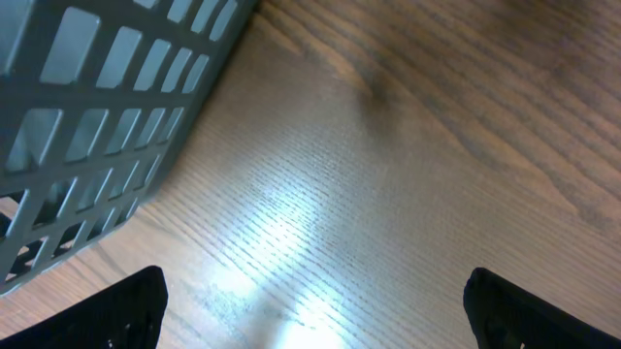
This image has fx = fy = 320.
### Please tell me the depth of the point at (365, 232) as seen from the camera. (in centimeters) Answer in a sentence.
The point at (365, 232) appears at a camera distance of 23.9 centimeters.

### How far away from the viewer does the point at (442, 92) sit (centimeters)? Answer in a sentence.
The point at (442, 92) has a depth from the camera of 21.5 centimeters.

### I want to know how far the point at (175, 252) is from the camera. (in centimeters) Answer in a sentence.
In this image, the depth of the point at (175, 252) is roughly 27.3 centimeters.

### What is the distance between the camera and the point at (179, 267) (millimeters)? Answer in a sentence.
The distance from the camera to the point at (179, 267) is 274 millimeters.

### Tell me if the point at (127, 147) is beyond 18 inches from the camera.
no

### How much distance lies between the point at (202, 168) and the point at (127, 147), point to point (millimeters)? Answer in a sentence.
A straight line from the point at (202, 168) to the point at (127, 147) would be 71 millimeters long.

